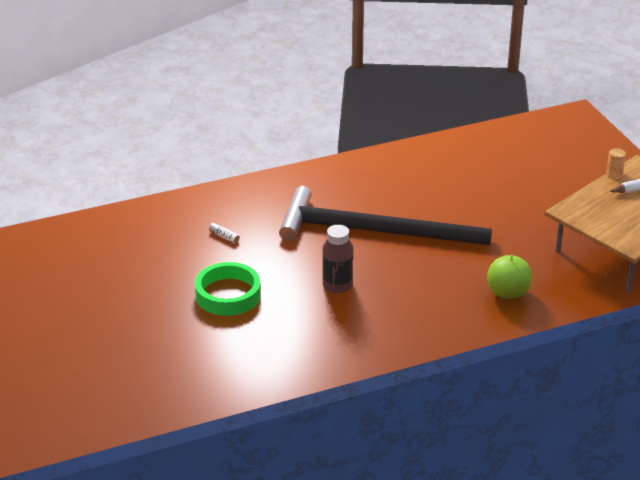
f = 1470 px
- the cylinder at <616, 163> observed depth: 2.2 metres
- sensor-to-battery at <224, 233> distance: 2.2 metres
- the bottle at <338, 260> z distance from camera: 2.1 metres
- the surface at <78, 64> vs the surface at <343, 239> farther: The surface at <78, 64>
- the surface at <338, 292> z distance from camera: 2.1 metres
